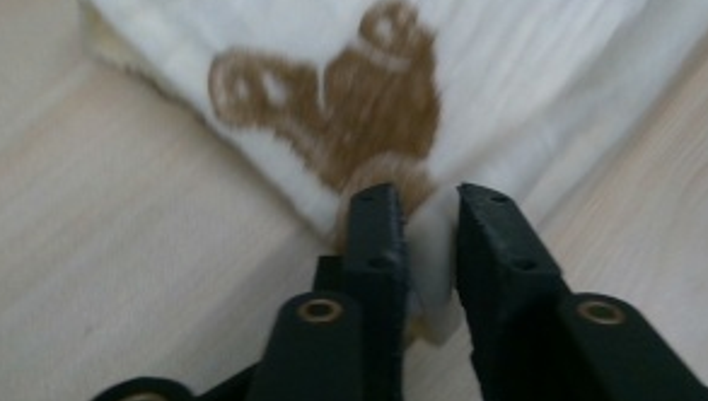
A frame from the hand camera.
* **the surface at (501, 68) depth value:** 148 mm
* **the surface at (496, 312) distance from lens:** 76 mm
* **the surface at (467, 25) vs the surface at (296, 131) closest:** the surface at (296, 131)
* **farther target (the surface at (1, 228), the surface at (614, 39)):** the surface at (614, 39)
* **3D dist the surface at (1, 228) to the surface at (501, 68):** 135 mm
* **estimated 3D distance, the surface at (614, 39) to the surface at (467, 25):** 46 mm
* **dist the surface at (643, 298) to the surface at (296, 131):** 95 mm
